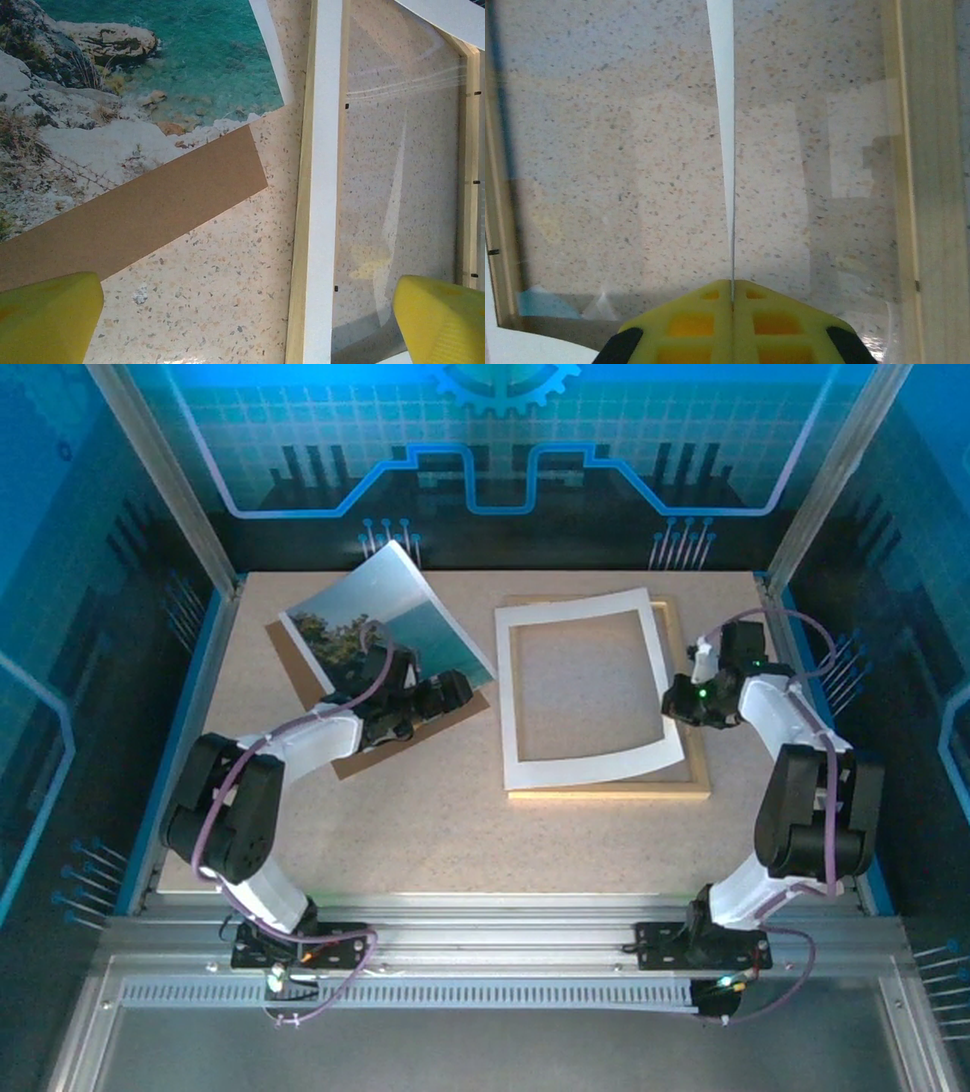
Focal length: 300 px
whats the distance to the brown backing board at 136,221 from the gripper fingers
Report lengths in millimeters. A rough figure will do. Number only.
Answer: 80
